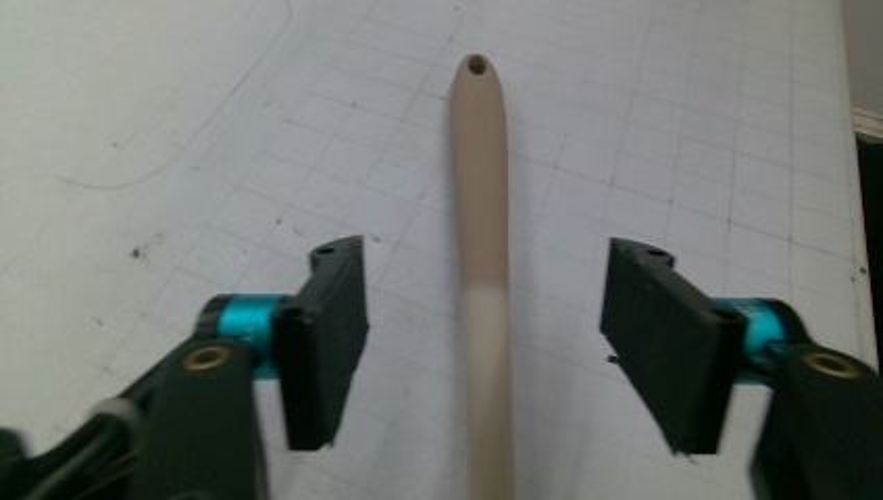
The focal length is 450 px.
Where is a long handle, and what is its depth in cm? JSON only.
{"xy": [475, 92], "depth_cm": 18.9}
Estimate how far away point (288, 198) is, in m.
0.181
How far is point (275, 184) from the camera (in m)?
0.185
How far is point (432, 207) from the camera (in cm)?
18.1
